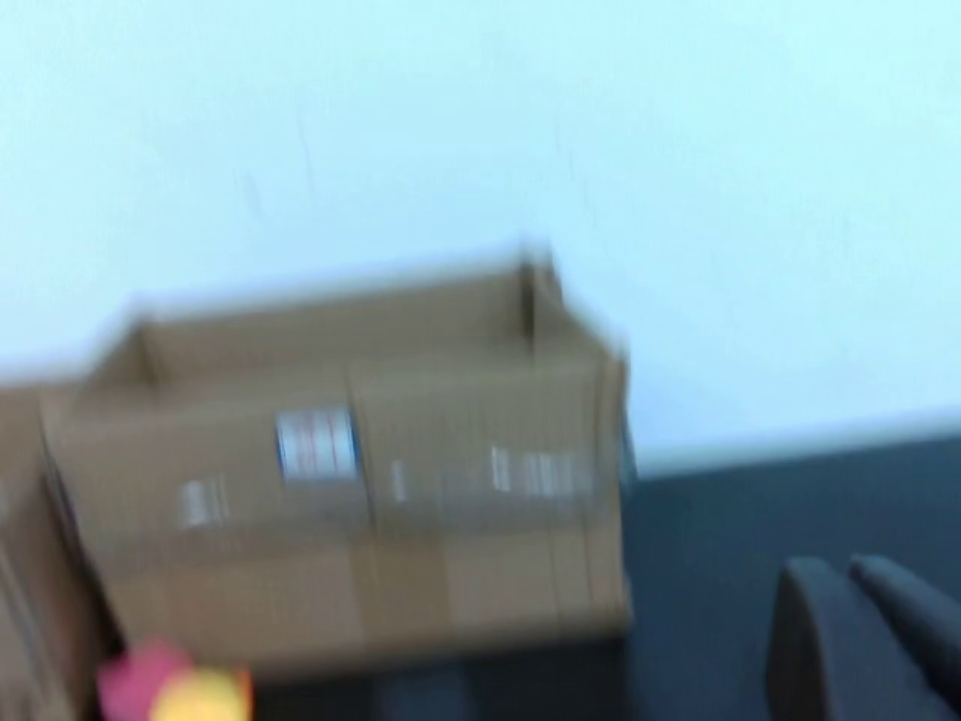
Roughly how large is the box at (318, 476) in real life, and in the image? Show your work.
Actual size ≈ 27.5 cm
Endpoints: (70, 510), (619, 437)
Apparent size = √((619 − 70)² + (510 − 437)²) = 554 px
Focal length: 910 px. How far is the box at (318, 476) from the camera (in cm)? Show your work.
Distance from the camera = focal length × actual size / apparent size = 910 × 27.5 / 554 = 45.2 cm
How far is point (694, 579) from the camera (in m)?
0.560
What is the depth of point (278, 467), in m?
0.450
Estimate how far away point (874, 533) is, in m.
0.589
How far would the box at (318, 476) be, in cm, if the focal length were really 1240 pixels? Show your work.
Distance from the camera = focal length × actual size / apparent size = 1240 × 27.5 / 554 = 61.6 cm
